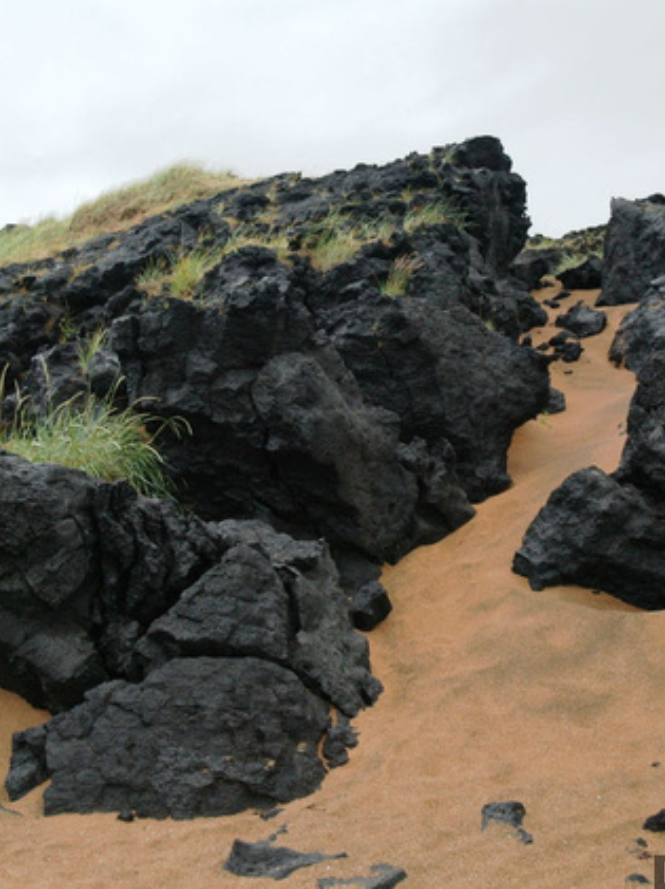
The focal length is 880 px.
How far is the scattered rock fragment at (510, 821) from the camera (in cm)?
389.5
